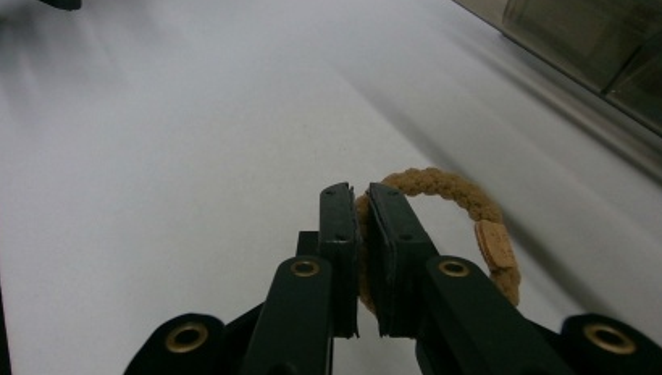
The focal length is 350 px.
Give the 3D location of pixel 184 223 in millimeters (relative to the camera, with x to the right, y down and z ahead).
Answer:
(-74, 18, 176)

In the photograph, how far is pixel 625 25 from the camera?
15.4 centimetres

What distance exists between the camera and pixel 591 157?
0.169 m

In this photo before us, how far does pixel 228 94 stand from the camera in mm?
217

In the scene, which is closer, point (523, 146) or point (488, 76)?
point (523, 146)

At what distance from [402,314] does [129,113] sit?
21.5 cm

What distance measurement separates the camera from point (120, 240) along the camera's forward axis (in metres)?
0.176

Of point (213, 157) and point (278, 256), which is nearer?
point (278, 256)

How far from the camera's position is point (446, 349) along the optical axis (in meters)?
0.062

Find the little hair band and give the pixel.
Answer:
(464,202)

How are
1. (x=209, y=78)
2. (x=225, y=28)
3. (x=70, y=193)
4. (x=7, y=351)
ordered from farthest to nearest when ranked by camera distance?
(x=225, y=28) > (x=209, y=78) > (x=70, y=193) > (x=7, y=351)

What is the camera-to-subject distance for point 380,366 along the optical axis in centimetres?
13.6

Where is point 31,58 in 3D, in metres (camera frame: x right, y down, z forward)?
(-0.224, -0.096, 0.259)

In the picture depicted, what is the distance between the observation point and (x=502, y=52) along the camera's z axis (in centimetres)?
20.8

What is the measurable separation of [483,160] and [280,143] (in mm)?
106

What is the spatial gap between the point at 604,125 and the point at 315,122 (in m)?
0.148

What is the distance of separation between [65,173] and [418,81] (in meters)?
0.212

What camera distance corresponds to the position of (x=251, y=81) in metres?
0.220
